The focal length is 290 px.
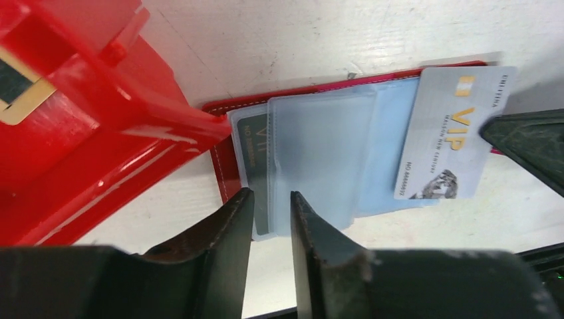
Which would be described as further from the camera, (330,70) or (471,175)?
(471,175)

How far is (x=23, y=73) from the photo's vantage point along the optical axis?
0.099 metres

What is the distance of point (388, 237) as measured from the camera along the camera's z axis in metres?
0.244

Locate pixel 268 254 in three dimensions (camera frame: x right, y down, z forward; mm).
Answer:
(-9, 70, 219)

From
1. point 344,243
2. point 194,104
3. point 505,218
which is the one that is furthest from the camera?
point 505,218

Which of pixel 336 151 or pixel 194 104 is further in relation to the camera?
pixel 336 151

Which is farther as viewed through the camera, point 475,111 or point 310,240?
point 475,111

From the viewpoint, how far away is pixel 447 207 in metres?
0.239

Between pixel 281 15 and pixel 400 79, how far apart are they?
0.075 meters

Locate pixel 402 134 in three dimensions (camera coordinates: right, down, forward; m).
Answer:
(0.074, -0.017, 0.174)

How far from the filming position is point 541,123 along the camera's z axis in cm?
15.3

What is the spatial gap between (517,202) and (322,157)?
8.58 inches

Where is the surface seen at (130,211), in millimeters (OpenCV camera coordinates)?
(-87, 28, 165)

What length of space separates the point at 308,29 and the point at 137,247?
164mm

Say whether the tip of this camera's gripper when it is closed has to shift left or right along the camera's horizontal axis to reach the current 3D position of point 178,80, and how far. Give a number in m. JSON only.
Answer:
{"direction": "left", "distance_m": 0.041}

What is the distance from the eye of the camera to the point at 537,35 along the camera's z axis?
0.160m

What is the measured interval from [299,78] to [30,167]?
0.433ft

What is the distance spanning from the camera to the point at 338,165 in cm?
17.1

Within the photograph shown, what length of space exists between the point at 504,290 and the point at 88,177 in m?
0.122

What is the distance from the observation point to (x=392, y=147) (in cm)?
17.6

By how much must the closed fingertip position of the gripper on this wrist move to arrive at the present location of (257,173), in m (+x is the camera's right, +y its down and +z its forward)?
(-0.008, -0.011, 0.013)

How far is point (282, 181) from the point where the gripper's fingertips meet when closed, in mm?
22

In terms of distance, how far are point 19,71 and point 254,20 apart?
0.088 meters

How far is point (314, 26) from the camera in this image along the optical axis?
0.130 metres

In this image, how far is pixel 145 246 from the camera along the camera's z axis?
0.604 feet

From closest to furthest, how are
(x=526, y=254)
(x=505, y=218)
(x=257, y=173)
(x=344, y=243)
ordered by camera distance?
(x=344, y=243), (x=257, y=173), (x=505, y=218), (x=526, y=254)

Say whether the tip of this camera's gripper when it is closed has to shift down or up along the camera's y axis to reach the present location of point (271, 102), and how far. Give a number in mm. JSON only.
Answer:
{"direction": "up", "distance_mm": 47}
